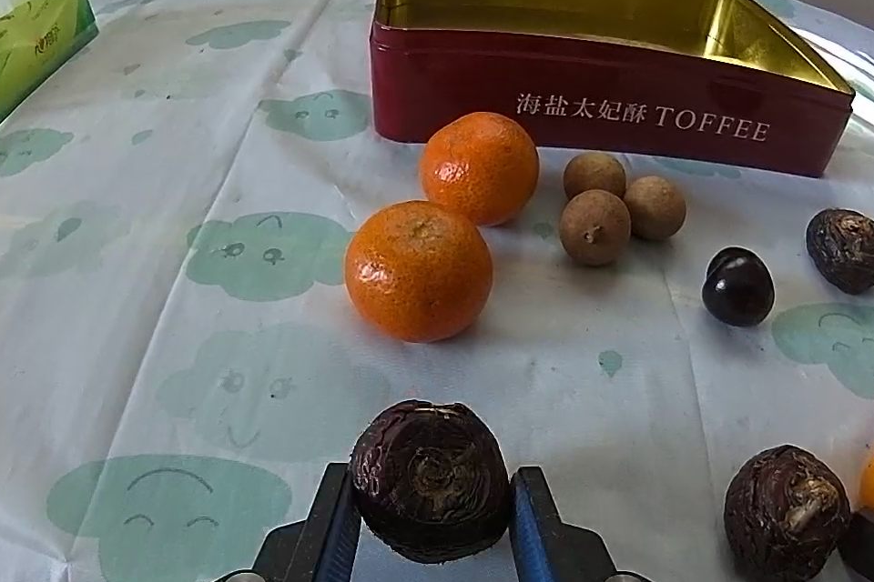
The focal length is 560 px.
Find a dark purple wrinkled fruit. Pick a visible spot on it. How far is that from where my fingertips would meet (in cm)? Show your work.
Where the fingertips would meet: at (431, 479), depth ≈ 13.1 cm
Dark purple wrinkled fruit: at (431, 480), depth ≈ 10.8 cm
Forward = object depth − fingertip depth = 10.8 − 13.1 = -2.3 cm
Right of the fingertips ≈ 0.0 cm
Down from the fingertips ≈ -0.6 cm
Straight-line distance = √(forward² + right² + down²) = √((-2.3)² + 0.0² + (-0.6)²) = 2.4 cm
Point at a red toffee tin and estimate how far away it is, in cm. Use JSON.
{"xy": [598, 49], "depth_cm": 19.1}
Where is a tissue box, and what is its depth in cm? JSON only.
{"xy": [31, 20], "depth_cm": 26.0}
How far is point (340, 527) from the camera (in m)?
0.099
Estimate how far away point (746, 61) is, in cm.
30.0
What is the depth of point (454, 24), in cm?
31.1
